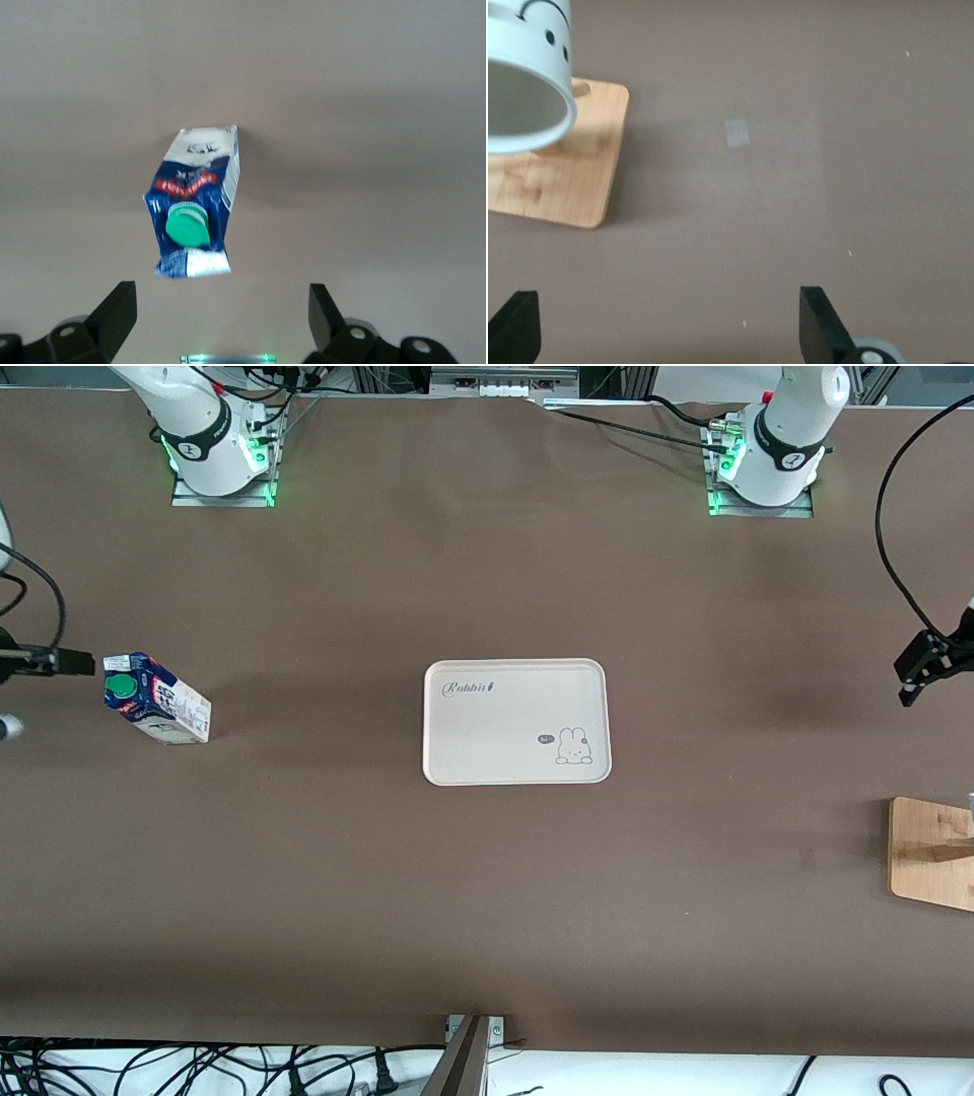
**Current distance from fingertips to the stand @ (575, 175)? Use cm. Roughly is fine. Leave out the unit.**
33

